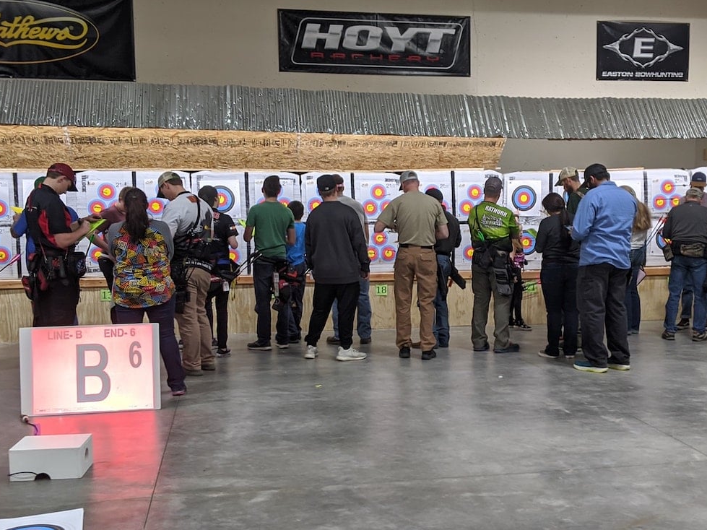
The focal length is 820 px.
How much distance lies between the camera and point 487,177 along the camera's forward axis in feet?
31.1

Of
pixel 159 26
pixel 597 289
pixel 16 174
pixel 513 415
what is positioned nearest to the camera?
pixel 513 415

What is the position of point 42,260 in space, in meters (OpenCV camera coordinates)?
(-2.33, -0.03, 6.33)

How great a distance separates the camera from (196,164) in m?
9.24

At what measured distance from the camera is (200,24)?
10.8 metres

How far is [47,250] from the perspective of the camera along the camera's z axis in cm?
632

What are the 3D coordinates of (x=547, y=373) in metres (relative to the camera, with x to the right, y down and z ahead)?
(1.55, 0.86, 6.40)

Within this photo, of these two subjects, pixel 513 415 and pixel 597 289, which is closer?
pixel 513 415

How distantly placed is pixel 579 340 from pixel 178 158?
15.8 ft

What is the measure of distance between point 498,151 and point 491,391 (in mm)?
4742

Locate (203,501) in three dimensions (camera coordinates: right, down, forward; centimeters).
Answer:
(-64, 102, 354)

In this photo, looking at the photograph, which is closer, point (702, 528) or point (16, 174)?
point (702, 528)

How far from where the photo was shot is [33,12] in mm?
10352

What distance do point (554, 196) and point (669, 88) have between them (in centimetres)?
584

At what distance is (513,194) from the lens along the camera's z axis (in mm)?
9599

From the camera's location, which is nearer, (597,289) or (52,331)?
(52,331)

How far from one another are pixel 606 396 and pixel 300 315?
3.73m

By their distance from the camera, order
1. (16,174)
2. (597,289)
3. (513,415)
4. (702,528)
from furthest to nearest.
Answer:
1. (16,174)
2. (597,289)
3. (513,415)
4. (702,528)

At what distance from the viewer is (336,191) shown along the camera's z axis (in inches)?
274

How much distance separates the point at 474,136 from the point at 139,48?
174 inches

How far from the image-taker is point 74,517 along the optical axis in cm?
334

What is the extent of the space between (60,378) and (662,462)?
3550mm

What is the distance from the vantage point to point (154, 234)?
18.2 ft
